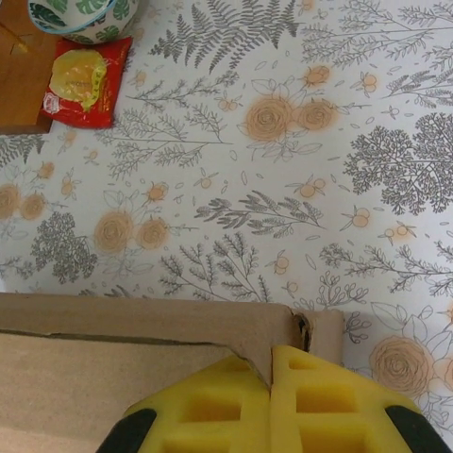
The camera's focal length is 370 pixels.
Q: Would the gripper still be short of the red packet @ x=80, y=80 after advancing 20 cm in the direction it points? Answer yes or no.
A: yes
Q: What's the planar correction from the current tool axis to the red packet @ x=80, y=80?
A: It's 7.3 in left and 1.9 in up in the gripper's frame.
